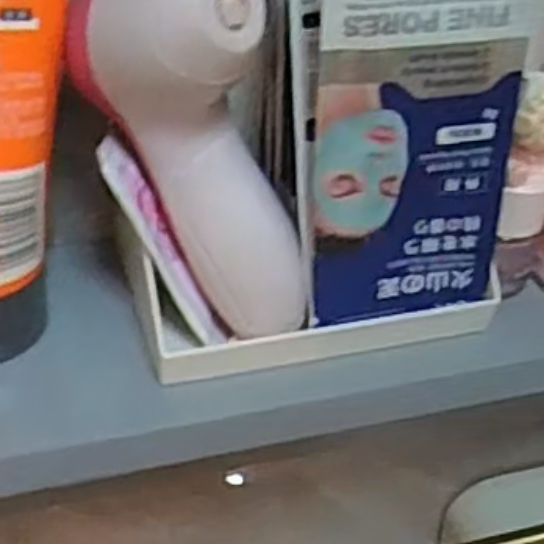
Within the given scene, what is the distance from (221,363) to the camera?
1.020 feet

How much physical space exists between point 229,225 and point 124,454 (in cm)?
7.9

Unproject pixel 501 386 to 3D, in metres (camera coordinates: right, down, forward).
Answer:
(0.079, 0.040, 0.337)

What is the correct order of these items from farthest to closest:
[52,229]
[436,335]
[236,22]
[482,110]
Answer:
[52,229] → [436,335] → [482,110] → [236,22]

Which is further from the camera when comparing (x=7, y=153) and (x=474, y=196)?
(x=474, y=196)

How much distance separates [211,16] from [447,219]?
0.361ft

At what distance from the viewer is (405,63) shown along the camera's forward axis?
27.9 cm

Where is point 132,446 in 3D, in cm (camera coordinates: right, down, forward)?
(-4.4, 5.5, 30.3)

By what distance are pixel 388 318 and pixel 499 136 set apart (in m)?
0.069

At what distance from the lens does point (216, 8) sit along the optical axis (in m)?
0.246

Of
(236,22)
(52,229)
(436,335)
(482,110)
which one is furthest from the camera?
(52,229)

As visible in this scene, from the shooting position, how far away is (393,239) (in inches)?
12.33

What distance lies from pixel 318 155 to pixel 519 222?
0.087 meters

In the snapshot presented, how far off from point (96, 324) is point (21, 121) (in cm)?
10.0

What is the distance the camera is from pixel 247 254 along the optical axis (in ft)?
1.002

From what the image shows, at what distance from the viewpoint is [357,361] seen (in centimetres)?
32.3

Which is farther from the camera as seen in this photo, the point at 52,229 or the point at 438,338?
the point at 52,229

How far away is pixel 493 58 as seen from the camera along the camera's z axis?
0.937ft

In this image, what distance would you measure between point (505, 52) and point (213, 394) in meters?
0.136

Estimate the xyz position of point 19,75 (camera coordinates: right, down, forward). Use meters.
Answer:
(-0.069, -0.053, 0.267)

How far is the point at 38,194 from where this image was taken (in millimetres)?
285

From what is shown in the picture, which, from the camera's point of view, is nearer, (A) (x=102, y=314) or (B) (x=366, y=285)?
(B) (x=366, y=285)

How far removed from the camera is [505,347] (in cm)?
33.5
